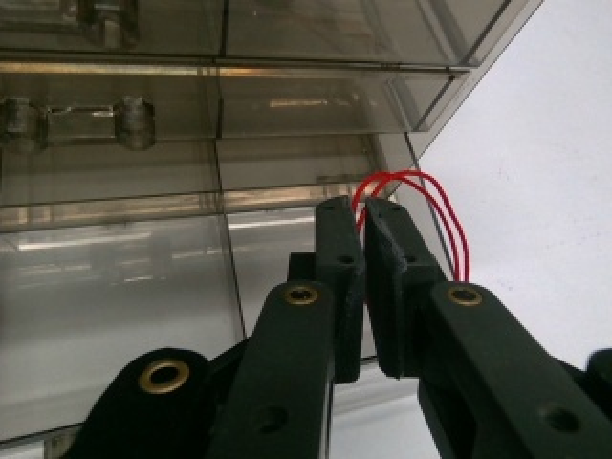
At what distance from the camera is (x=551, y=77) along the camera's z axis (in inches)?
9.96

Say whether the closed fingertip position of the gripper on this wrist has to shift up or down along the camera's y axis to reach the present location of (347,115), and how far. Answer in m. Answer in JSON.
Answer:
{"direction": "up", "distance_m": 0.040}

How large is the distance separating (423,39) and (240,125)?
0.059 metres

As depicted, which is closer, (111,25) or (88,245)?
(111,25)

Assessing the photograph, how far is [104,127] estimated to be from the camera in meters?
0.111

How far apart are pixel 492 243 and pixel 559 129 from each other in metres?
0.101

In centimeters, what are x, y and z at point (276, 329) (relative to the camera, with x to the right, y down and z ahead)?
(-0.5, 1.6, 6.7)

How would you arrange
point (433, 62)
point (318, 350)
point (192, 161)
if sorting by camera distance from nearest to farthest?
point (318, 350) < point (433, 62) < point (192, 161)

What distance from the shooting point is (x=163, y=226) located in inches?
6.17

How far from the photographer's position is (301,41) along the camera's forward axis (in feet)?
0.345

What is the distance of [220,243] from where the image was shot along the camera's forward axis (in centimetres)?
15.9

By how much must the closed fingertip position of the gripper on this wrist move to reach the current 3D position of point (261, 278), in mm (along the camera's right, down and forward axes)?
(-33, 16, 46)

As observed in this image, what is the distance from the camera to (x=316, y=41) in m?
0.106

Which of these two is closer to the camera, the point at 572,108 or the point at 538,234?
the point at 538,234

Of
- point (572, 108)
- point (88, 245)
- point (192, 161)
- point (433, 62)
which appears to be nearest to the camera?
point (433, 62)

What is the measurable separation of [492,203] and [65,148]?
185 mm

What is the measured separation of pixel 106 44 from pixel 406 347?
8.5 centimetres

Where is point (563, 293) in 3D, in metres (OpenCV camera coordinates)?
(0.118, 0.030, 0.184)

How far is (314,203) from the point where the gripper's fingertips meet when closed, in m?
0.067

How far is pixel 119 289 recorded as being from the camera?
14.4cm

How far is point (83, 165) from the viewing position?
0.159 meters

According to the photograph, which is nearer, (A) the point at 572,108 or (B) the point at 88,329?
(B) the point at 88,329

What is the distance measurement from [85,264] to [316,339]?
0.111 m

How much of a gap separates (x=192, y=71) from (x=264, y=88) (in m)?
0.020

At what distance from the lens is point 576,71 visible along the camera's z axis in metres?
0.263

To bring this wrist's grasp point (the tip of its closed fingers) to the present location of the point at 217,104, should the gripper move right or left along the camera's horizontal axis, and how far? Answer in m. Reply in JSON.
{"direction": "left", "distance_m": 0.041}

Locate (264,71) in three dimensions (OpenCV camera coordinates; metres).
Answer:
(-0.011, -0.042, 0.111)
